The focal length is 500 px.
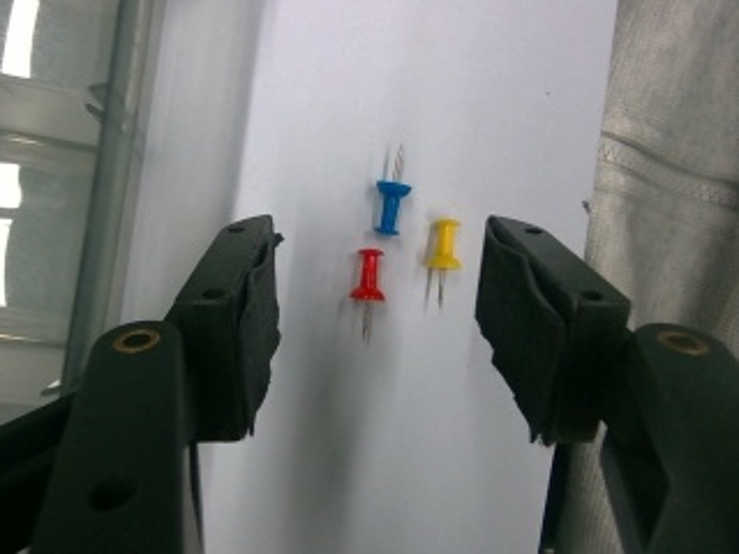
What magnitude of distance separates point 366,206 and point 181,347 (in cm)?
7.3

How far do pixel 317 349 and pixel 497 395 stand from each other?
54 mm

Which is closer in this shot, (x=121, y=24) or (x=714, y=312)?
(x=121, y=24)

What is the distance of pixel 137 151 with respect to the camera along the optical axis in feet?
0.38

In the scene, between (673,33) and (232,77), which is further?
(673,33)

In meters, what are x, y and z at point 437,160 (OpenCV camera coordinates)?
(0.018, -0.031, 0.135)

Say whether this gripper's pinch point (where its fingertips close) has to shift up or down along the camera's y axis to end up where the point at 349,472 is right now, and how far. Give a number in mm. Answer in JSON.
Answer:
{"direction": "down", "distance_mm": 46}

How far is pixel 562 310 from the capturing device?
78 mm

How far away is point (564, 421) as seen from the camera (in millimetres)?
81

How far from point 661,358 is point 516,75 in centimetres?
9.7

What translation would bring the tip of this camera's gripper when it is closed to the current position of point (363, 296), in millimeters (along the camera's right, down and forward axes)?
(-6, -1, 14)

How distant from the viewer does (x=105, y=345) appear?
0.223ft

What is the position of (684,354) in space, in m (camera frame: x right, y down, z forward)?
(0.043, 0.011, 0.071)

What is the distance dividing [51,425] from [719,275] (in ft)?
0.72

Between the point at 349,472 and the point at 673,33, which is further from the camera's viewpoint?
the point at 673,33

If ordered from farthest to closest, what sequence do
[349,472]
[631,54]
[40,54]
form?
[631,54] → [349,472] → [40,54]

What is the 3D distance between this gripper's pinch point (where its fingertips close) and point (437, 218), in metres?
0.04

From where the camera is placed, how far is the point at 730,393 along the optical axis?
0.210 ft

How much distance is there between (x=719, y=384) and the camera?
0.07 m

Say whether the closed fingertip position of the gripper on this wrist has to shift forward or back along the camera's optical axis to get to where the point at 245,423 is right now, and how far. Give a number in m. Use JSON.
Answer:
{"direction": "back", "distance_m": 0.035}

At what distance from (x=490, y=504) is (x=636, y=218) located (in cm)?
11.7

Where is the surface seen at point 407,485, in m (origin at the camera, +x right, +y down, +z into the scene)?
(0.010, 0.058, 0.138)

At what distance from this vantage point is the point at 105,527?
0.145 ft

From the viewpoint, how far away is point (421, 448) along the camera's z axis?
0.455 feet

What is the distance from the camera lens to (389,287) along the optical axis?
13.4 centimetres

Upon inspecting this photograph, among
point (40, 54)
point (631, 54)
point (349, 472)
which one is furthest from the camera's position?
point (631, 54)

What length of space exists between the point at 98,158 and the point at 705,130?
0.21 m
